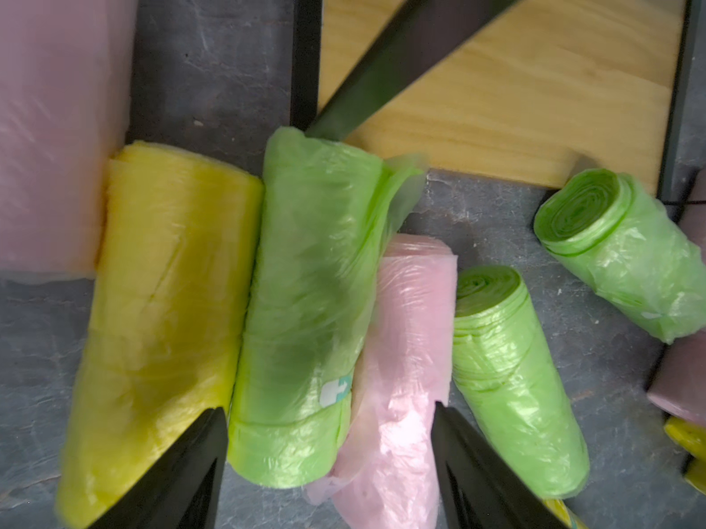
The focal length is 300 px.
[request] To widen the gap between the yellow roll at <166, 301> and the pink roll at <402, 370> by moving only the yellow roll at <166, 301>, should it be shoved right or left in the image?
[reply] left
[request] If a laser pointer held at the yellow roll at <166, 301> put its dot on the pink roll at <402, 370>, in which direction across the image was it shining, left or right?
[reply] right
